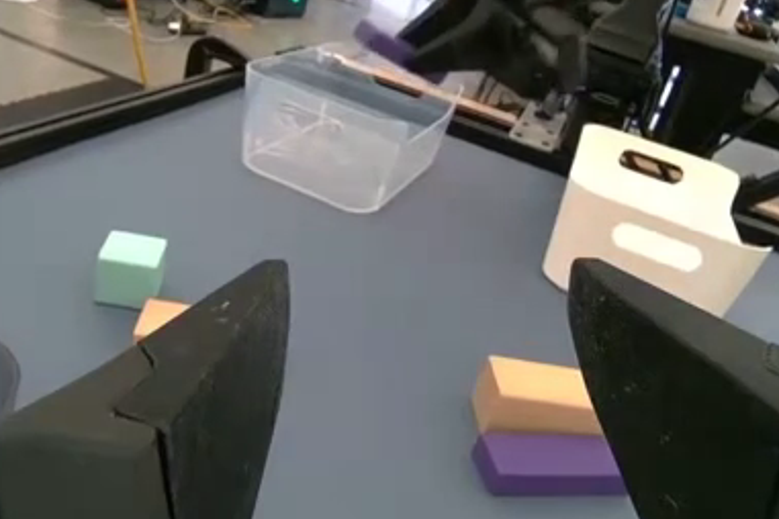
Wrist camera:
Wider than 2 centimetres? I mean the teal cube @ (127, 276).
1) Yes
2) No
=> 1)
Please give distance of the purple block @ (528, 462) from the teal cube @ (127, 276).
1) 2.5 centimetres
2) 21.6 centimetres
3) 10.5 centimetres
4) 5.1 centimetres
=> 2)
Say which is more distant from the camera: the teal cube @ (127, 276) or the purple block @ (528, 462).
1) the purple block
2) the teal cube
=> 2)
